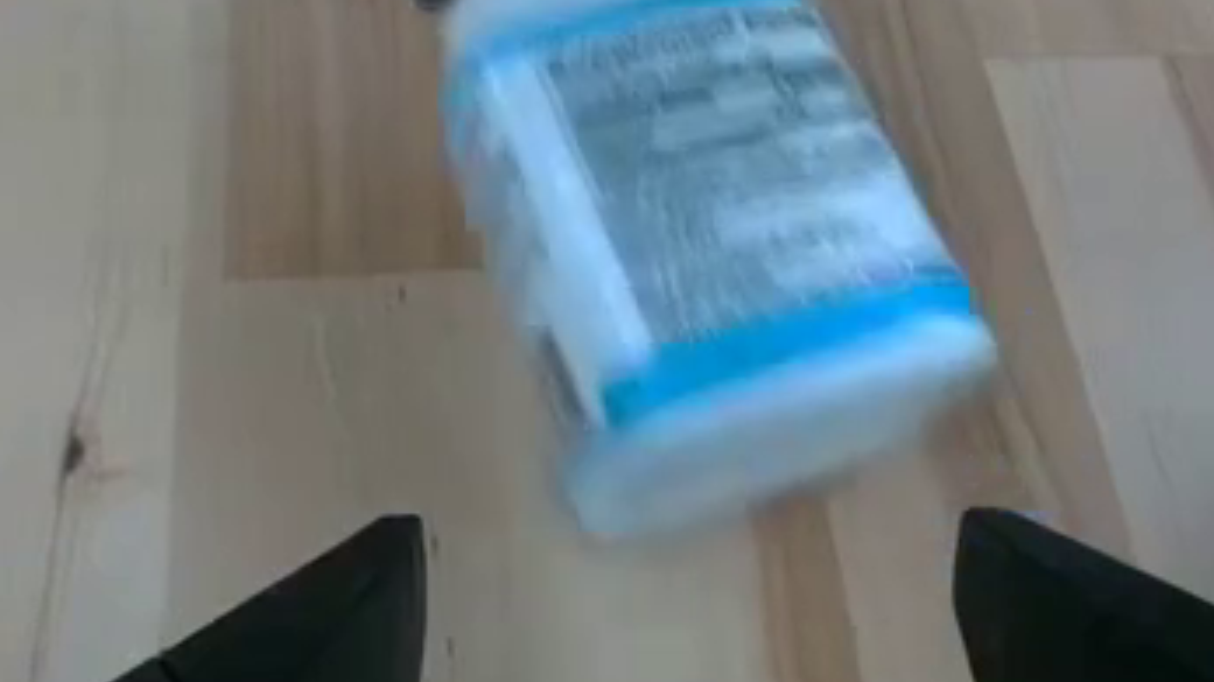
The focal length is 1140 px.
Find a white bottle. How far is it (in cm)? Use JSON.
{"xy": [711, 246], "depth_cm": 12.6}
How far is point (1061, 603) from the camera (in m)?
0.09
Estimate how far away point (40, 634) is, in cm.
13.7
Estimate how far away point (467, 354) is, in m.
0.16
